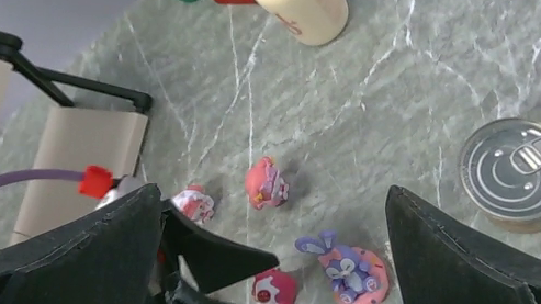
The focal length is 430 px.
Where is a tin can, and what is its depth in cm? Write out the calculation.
Location: (516, 173)
Edges: (499, 220), (534, 123)
Size in pixels = sqrt((534 - 499)**2 + (220 - 123)**2) = 103 px
Real size ~ 7.4 cm
Distance = focal length * real size / size in pixels = 430 * 7.4 / 103 = 30.9 cm
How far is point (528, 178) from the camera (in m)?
0.297
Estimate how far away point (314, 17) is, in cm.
48.8
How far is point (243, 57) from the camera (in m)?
0.607
